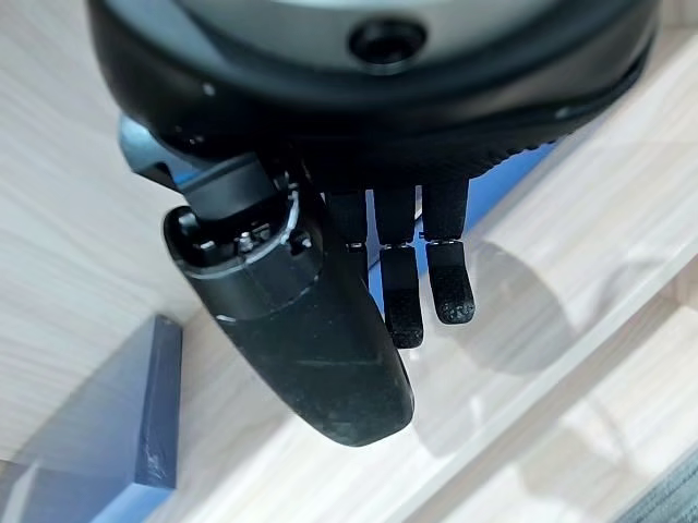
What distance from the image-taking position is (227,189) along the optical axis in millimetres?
53

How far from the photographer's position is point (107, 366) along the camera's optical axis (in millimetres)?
376

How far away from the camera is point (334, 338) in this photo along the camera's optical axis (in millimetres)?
63

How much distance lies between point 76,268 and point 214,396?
0.184 m

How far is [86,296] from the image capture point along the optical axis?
0.339 metres

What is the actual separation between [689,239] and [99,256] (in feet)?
1.436

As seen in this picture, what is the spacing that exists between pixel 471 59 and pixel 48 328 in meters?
0.445

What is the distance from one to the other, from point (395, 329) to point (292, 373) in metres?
0.074

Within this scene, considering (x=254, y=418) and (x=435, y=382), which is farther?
(x=254, y=418)

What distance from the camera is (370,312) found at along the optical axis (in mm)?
68

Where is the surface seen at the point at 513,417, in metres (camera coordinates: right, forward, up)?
(0.078, 0.155, -0.068)

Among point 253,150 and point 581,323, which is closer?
point 253,150

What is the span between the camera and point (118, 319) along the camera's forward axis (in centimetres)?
36.5

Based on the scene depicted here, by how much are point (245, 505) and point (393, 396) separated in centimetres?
20.0

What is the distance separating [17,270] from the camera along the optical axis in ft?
1.001

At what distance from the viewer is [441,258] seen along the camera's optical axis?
0.457ft

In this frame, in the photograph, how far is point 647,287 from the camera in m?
0.150

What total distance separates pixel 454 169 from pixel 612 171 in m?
0.188

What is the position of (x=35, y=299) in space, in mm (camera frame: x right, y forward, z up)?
(-301, 321, -26)

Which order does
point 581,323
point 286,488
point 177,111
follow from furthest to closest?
1. point 286,488
2. point 581,323
3. point 177,111

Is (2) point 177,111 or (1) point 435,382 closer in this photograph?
(2) point 177,111

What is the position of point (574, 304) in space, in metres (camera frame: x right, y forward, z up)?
(0.113, 0.165, -0.016)

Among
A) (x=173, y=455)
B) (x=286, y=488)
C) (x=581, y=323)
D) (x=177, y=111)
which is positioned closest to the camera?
(x=177, y=111)
